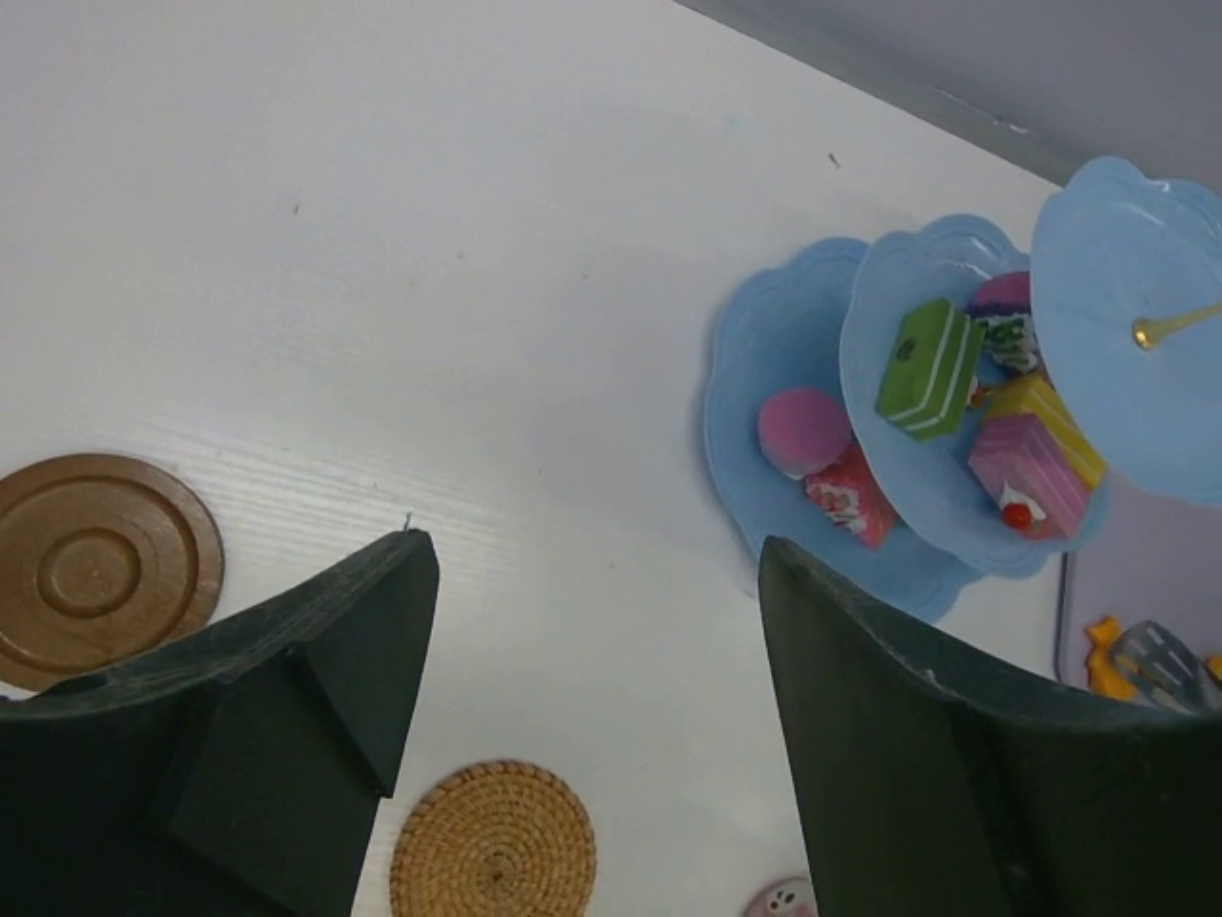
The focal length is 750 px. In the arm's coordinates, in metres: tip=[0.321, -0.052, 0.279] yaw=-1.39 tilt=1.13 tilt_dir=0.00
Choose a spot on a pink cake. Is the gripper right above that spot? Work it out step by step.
Pink cake: pixel (1016, 459)
Going straight down, the gripper lands at: (436, 589)
Offset right in the image ≈ 0.263 m
Offset up in the image ≈ 0.066 m
Image right, in the arm's axes = (cos(yaw), sin(yaw)) = (cos(-1.39), sin(-1.39)) = (0.180, -0.984)
Image up, in the arm's axes = (-sin(yaw), cos(yaw)) = (0.984, 0.180)
Move = offset right · image right + offset up · image up = 0.263 · (0.180, -0.984) + 0.066 · (0.984, 0.180) = (0.112, -0.247) m
Target = tip + move = (0.321, -0.052) + (0.112, -0.247) = (0.433, -0.299) m
Distance to move = √(0.112² + (-0.247)²) = 0.271 m
Lined up (within 0.02 m)? 0.271 ≥ 0.02, so no
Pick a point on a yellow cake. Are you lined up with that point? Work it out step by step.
Yellow cake: pixel (1024, 396)
Going straight down, the gripper lands at: (436, 589)
Offset right in the image ≈ 0.284 m
Offset up in the image ≈ 0.104 m
Image right, in the arm's axes = (cos(yaw), sin(yaw)) = (cos(-1.39), sin(-1.39)) = (0.180, -0.984)
Image up, in the arm's axes = (-sin(yaw), cos(yaw)) = (0.984, 0.180)
Move = offset right · image right + offset up · image up = 0.284 · (0.180, -0.984) + 0.104 · (0.984, 0.180) = (0.153, -0.261) m
Target = tip + move = (0.321, -0.052) + (0.153, -0.261) = (0.474, -0.313) m
Distance to move = √(0.153² + (-0.261)²) = 0.303 m
Lined up (within 0.02 m)? 0.303 ≥ 0.02, so no
